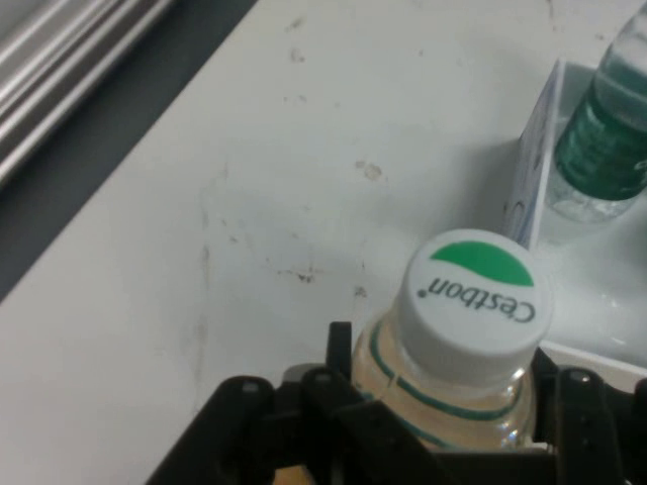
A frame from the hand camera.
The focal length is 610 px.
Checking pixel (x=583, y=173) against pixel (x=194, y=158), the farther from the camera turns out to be pixel (x=194, y=158).
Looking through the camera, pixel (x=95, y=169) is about 444 mm away.
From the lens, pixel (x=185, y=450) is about 109 mm away.
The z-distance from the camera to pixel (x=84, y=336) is 363 mm.
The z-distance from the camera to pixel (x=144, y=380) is 350 mm.
